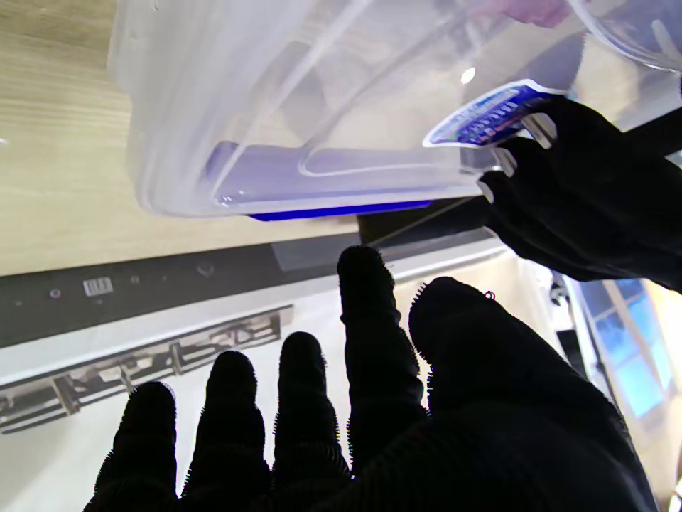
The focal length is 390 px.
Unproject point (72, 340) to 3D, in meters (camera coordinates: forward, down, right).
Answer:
(0.364, 0.083, -0.261)

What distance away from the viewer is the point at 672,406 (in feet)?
5.331

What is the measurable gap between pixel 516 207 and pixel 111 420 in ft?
1.298

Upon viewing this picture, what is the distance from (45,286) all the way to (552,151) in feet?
1.422

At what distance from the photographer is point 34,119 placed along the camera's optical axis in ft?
0.534

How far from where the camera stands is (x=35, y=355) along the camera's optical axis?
33.9cm

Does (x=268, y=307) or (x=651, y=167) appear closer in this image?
(x=651, y=167)

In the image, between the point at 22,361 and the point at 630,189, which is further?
the point at 22,361

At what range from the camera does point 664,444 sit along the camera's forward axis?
1.487 metres

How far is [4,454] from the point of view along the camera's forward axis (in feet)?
0.988

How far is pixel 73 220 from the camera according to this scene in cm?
27.8

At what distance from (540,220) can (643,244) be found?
0.112 feet

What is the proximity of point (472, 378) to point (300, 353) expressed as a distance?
0.293 feet

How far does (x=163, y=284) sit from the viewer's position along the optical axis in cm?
44.8

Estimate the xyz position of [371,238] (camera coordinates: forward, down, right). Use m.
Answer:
(0.450, -0.020, 0.034)

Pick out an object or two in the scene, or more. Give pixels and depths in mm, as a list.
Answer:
- labelled lid (487, 118): 126 mm

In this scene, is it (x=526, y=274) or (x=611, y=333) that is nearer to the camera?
(x=526, y=274)

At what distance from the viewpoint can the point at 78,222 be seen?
0.283 m
